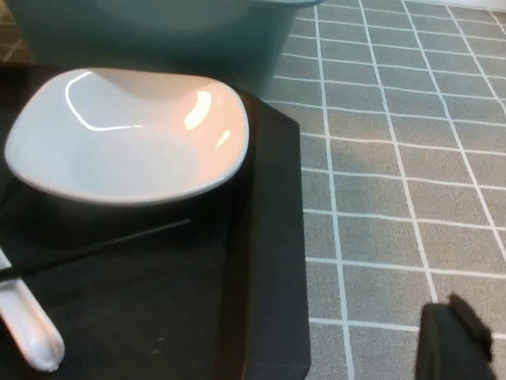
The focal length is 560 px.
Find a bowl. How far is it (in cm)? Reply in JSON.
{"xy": [128, 138], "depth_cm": 36.0}
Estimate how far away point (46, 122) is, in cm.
33.2
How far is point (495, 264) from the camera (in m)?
0.334
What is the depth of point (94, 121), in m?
0.358
